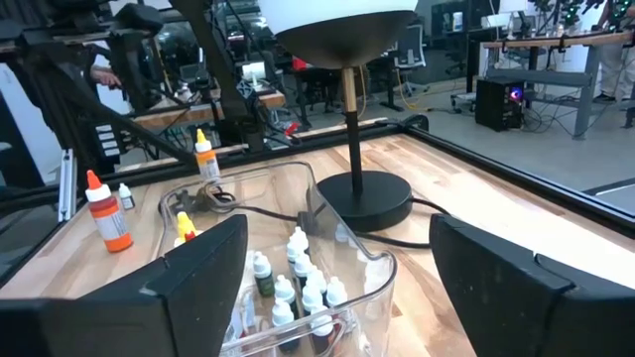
Looking at a see-through print of this image from the printed side, is the orange bottle at 106,214 to the left or right of the yellow bottle at 205,155?
Answer: Left
If a robot mixed up left and right and fetched what it thought was the right one of the orange bottle at 106,214 and the yellow bottle at 205,155 in this image, which would it bring, the orange bottle at 106,214 or the yellow bottle at 205,155?
Answer: The orange bottle
If y counts upward from the bottom of the image, does max(y of the orange bottle at 106,214, y of the yellow bottle at 205,155) equal the y of the orange bottle at 106,214?
Answer: No
